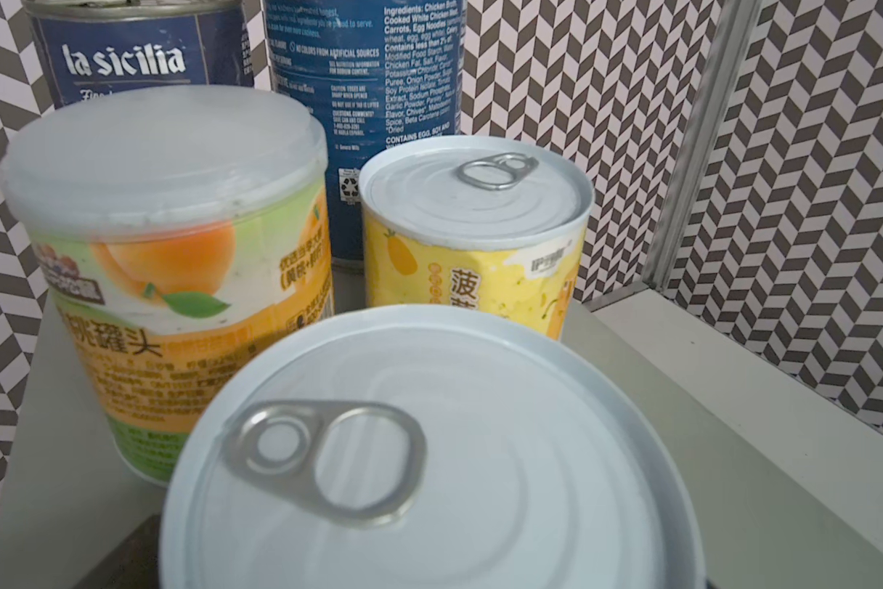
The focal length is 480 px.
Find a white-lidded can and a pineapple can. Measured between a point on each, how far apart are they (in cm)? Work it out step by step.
White-lidded can: pixel (427, 490), depth: about 7.9 cm
Pineapple can: pixel (475, 206), depth: about 14.9 cm
Gap across the image: about 5.5 cm
Depth gap = 14.9 - 7.9 = 7.0 cm
Distance = sqrt(gap across the image^2 + depth gap^2) = sqrt(5.5^2 + 7.0^2) = 8.9 cm
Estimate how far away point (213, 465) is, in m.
0.083
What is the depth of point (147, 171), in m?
0.101
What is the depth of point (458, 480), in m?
0.080
